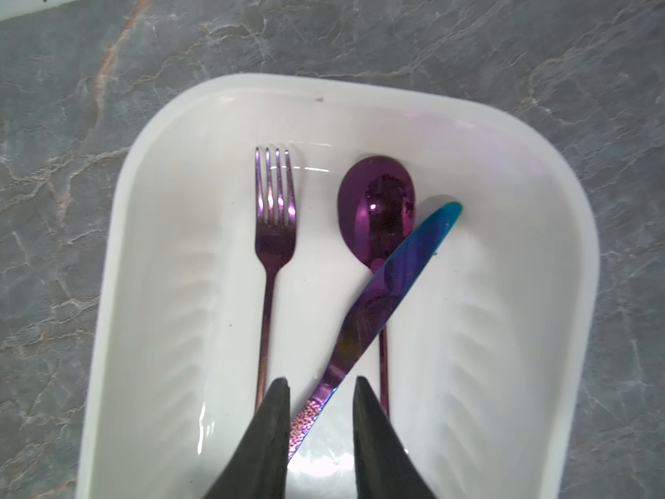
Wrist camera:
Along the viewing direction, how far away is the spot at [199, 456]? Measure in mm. 169mm
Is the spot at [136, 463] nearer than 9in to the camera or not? Yep
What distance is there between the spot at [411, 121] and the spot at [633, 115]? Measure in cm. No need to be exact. 14cm
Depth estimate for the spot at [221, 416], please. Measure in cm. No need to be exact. 17cm
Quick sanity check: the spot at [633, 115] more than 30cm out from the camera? Nope
